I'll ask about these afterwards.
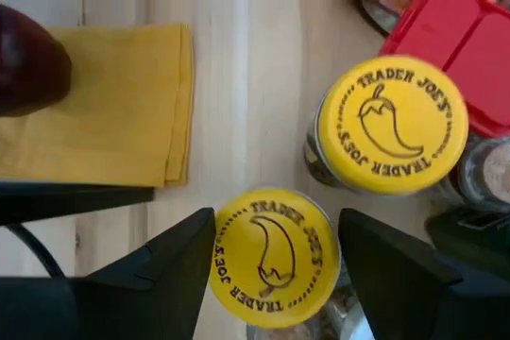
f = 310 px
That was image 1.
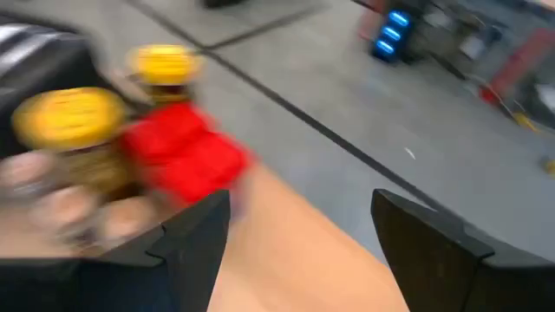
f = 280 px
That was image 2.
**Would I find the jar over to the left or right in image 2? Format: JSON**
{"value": "left"}

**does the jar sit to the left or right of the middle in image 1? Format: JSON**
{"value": "right"}

